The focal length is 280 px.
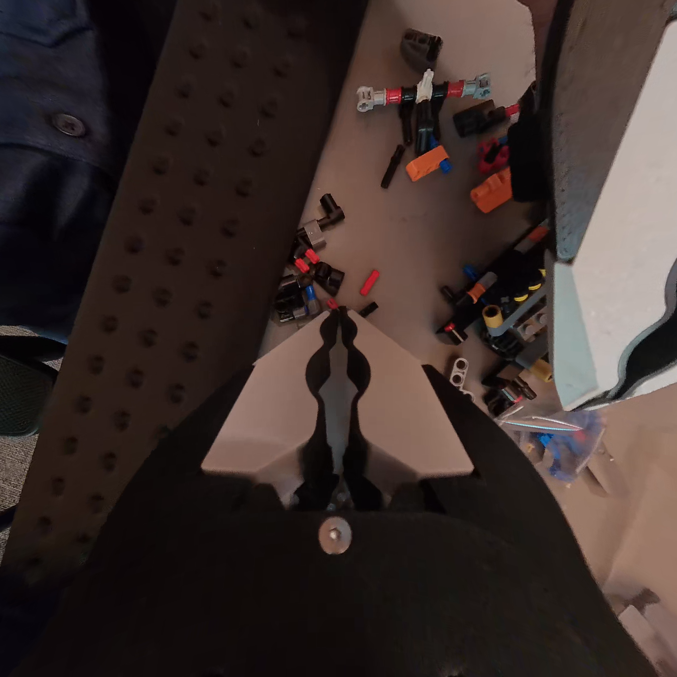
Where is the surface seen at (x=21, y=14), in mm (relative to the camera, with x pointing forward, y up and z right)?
(148, 168, -165)

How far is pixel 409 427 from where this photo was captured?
0.074 metres

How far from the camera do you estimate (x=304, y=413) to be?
7.8cm

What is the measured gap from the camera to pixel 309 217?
0.545ft

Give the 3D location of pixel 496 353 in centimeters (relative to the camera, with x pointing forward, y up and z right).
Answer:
(15.2, -0.8, 8.5)

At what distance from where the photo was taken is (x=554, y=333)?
86 millimetres

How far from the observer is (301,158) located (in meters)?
0.152

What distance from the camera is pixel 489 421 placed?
0.249 feet

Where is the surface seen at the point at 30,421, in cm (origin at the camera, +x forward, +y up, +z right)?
(26.3, -7.7, -28.6)

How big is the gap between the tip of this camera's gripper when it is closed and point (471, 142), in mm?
124

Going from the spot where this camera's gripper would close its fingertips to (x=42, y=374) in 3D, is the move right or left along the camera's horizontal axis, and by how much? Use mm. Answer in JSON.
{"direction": "left", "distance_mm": 276}

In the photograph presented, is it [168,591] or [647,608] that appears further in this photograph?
[647,608]

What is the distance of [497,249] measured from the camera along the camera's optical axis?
16.1 centimetres

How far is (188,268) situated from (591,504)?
0.248 meters

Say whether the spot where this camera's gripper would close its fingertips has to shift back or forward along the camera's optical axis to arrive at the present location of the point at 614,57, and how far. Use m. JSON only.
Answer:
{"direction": "back", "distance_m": 0.104}

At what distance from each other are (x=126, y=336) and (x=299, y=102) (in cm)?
15.1

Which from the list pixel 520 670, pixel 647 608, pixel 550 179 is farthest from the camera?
pixel 647 608

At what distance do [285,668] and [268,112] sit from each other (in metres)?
0.196

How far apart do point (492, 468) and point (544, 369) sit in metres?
0.088

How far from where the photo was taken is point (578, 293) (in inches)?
2.83

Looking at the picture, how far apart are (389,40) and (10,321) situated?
38.0 centimetres

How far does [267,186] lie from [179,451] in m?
0.131

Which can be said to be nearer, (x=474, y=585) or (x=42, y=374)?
(x=474, y=585)

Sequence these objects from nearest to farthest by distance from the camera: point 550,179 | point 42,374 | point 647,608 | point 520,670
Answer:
1. point 520,670
2. point 550,179
3. point 647,608
4. point 42,374

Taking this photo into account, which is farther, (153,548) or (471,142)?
(471,142)

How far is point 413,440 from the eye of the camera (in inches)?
2.77

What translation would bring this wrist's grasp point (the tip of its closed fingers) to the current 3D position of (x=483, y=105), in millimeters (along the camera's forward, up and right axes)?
(7, 116, 81)
